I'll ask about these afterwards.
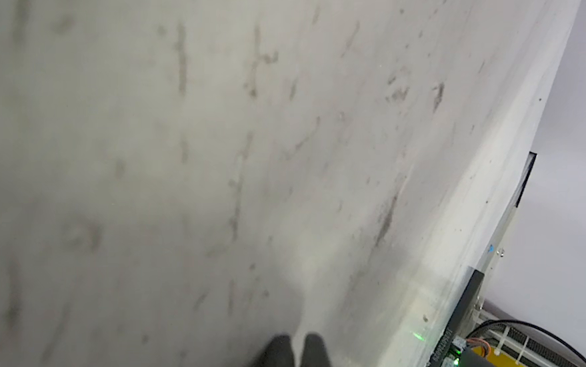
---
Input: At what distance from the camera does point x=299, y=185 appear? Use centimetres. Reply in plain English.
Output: 8.0 centimeters or so.
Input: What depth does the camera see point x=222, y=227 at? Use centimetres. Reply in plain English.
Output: 6.6 centimeters.
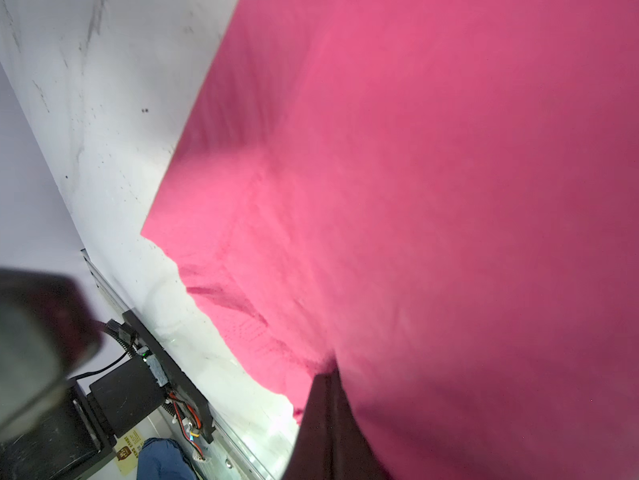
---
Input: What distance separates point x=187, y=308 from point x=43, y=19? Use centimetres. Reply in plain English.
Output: Around 19.3 centimeters.
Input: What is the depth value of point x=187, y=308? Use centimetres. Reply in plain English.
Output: Maybe 19.6 centimeters.
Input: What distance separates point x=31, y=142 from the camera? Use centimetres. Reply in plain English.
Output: That's 40.7 centimeters.
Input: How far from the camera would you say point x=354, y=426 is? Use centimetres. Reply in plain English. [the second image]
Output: The camera is 6.9 centimeters from point x=354, y=426.
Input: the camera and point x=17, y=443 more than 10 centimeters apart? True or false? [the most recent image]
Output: true
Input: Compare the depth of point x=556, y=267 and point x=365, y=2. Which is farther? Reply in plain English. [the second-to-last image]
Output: It would be point x=556, y=267.
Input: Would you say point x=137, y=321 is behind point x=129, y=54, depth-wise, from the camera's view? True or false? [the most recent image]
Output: true
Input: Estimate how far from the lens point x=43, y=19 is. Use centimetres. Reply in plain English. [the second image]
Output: Close to 17.0 centimeters.
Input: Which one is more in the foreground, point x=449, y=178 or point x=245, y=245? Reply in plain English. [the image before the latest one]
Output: Point x=245, y=245 is closer to the camera.
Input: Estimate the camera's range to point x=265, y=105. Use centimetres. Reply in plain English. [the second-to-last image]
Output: Roughly 6.2 centimeters from the viewpoint.
